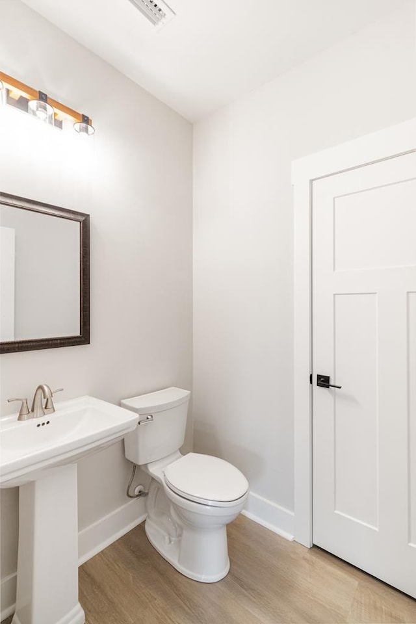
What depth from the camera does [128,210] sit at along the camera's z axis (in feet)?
6.05

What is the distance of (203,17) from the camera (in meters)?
1.47

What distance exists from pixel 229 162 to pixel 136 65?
0.75 meters

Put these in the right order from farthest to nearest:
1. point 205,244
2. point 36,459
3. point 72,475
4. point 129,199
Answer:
point 205,244 > point 129,199 > point 72,475 > point 36,459

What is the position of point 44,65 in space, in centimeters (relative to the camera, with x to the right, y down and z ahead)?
(-78, -117, 147)

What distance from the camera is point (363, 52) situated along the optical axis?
151 cm

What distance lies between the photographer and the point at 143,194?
1.93 meters

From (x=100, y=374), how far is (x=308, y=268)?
4.21 ft

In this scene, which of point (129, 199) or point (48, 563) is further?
point (129, 199)

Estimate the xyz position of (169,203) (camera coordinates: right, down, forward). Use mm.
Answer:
(-260, -739, 2111)

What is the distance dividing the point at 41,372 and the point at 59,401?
172mm

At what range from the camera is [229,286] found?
6.82 feet

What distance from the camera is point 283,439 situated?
1.82 m

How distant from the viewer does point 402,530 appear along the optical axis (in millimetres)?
1415

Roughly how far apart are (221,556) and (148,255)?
5.52ft

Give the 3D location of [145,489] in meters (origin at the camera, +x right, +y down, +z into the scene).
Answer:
(-0.38, 1.10, 1.92)

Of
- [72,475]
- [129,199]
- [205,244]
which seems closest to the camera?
[72,475]

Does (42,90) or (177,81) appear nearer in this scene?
(42,90)

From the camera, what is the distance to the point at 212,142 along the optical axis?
217 cm

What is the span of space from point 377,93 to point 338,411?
157 centimetres

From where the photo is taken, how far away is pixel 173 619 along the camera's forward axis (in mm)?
1294

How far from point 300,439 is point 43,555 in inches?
50.6

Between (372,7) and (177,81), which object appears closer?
(372,7)
